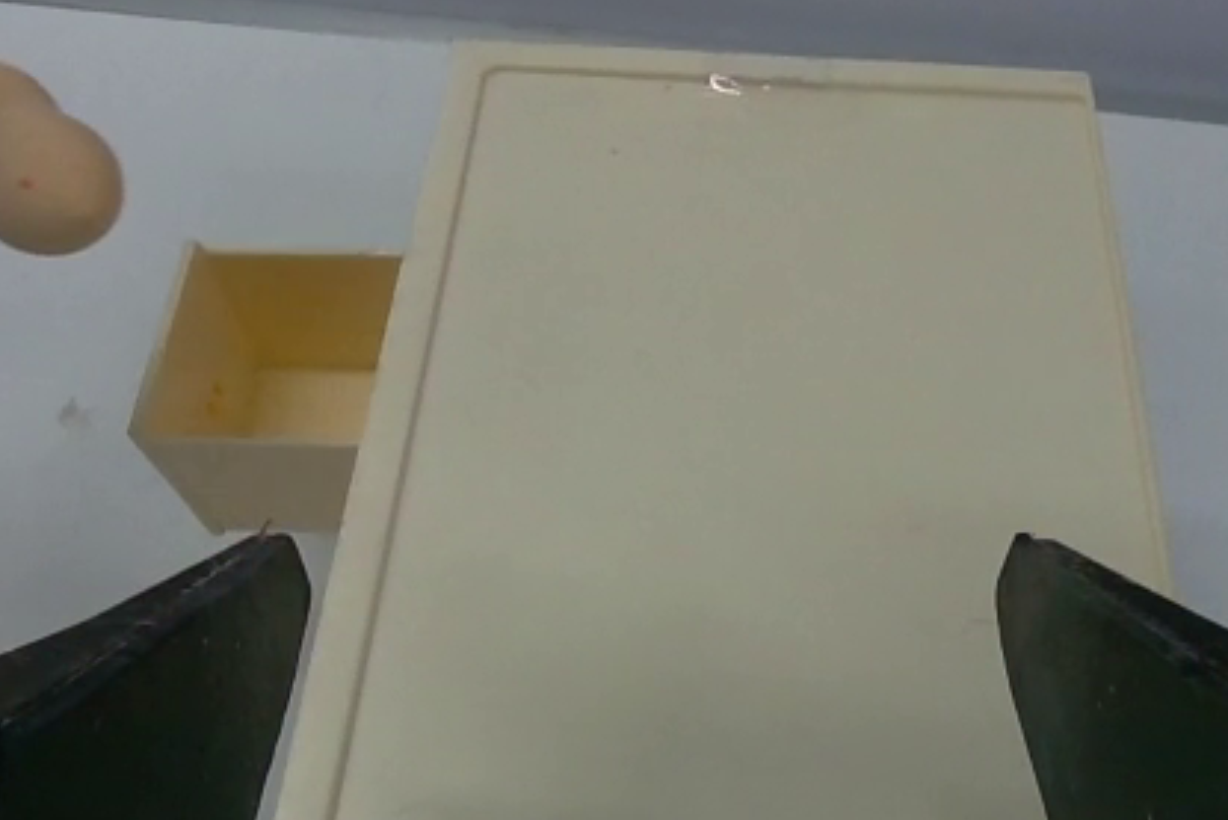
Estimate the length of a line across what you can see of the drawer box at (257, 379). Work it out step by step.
Physical span: about 9.6 cm
Edge pixels: (224, 532), (285, 255)
Span in the image = sqrt((285 - 224)^2 + (532 - 255)^2) = 284 px
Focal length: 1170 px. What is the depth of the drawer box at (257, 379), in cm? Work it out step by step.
Distance from the camera = focal length * physical span / span in the image = 1170 * 9.6 / 284 = 39.5 cm
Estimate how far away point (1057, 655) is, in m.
0.126
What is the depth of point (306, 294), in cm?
39.6
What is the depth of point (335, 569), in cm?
23.3
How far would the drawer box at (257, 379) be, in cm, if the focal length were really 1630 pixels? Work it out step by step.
Distance from the camera = focal length * physical span / span in the image = 1630 * 9.6 / 284 = 55.1 cm
